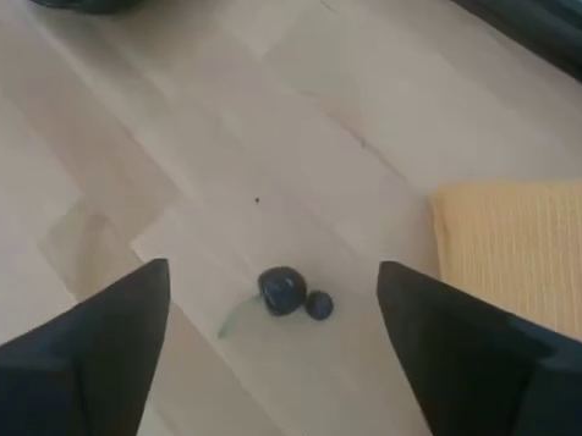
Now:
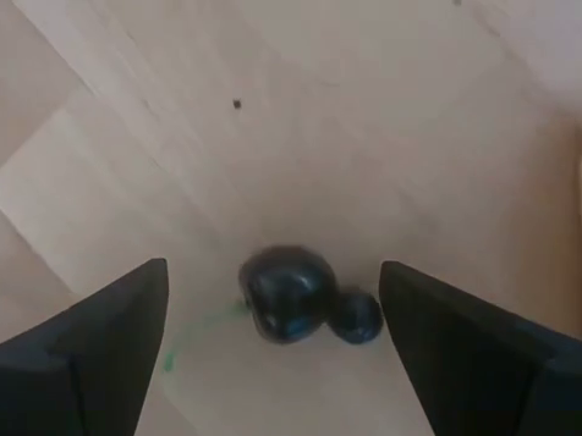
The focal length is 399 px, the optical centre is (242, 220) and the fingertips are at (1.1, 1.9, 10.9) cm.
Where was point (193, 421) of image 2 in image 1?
[234, 368]
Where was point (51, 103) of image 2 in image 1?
[165, 202]
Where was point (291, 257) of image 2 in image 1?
[282, 270]
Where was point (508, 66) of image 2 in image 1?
[391, 176]
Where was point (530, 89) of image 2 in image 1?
[403, 186]
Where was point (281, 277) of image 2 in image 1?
[277, 279]
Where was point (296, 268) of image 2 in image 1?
[284, 274]
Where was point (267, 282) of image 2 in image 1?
[269, 282]
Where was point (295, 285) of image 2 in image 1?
[284, 283]
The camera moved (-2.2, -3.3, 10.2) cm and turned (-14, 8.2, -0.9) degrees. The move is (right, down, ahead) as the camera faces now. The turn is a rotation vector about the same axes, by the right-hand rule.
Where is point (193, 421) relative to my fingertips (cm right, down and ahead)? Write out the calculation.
In image 1: (234, 368)
Lens distortion: small
Without the rotation = (234, 368) rotated by (14, -8.2, 0.9) degrees = (177, 265)
Disparity in y = 265 − 421 = -156 px
Pixels from centre = 265 − 220 = 45 px
Depth = (focal length × move down − pixels from centre × move ahead) ÷ disparity = (399 × (-3.3) − 45 × 10.2) ÷ (-156) = (-1316.7 − 459) ÷ (-156) = -1775.7 ÷ (-156) = 11.4 cm
Right of the camera = (x − centre x) × depth ÷ focal length = (193 − 242) × 11.4 ÷ 399 = -1.4 cm
Down from the camera = (y − centre y) × depth ÷ focal length = (421 − 220) × 11.4 ÷ 399 = 5.7 cm
From the fingertips = (right, down, depth) − fingertips = (-1.4, 5.7, 11.4) − (1.1, 1.9, 10.9) = (-2.5, 3.8, 0.5) cm
Between the fingers? no
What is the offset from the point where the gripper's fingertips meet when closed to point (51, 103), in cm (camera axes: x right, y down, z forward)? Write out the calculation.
In image 1: (165, 202)
Lens distortion: small
Without the rotation = (165, 202) rotated by (14, -8.2, 0.9) degrees = (100, 96)
Disparity in x = 100 − 51 = 49 px
Pixels from centre = 100 − 242 = -142 px
Depth = (focal length × move right − pixels from centre × move ahead) ÷ disparity = (399 × (-2.2) − (-142) × 10.2) ÷ 49 = (-877.8 − (-1448.4)) ÷ 49 = 570.6 ÷ 49 = 11.6 cm
Right of the camera = (x − centre x) × depth ÷ focal length = (51 − 242) × 11.6 ÷ 399 = -5.6 cm
Down from the camera = (y − centre y) × depth ÷ focal length = (103 − 220) × 11.6 ÷ 399 = -3.4 cm
From the fingertips = (right, down, depth) − fingertips = (-5.6, -3.4, 11.6) − (1.1, 1.9, 10.9) = (-6.7, -5.3, 0.7) cm
Between the fingers? no
